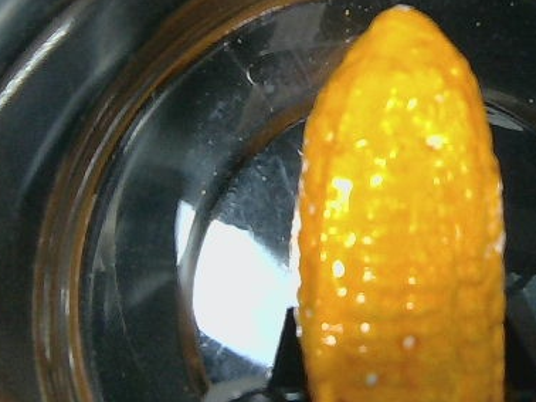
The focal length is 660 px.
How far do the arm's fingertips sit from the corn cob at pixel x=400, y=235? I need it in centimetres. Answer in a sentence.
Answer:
The distance from the fingertips to the corn cob at pixel x=400, y=235 is 4.8 centimetres.
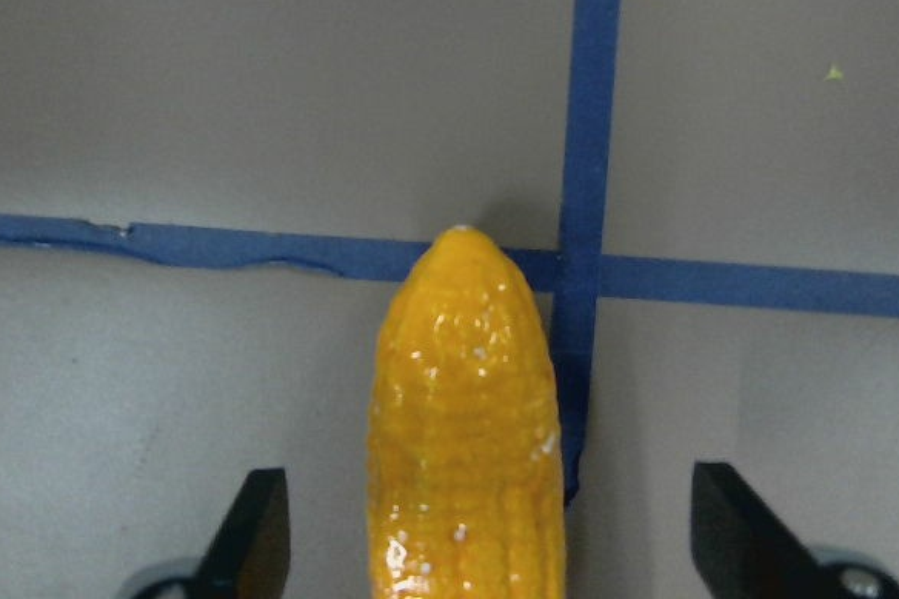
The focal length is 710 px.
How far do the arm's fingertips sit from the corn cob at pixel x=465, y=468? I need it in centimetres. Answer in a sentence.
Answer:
The distance from the fingertips to the corn cob at pixel x=465, y=468 is 4.2 centimetres.
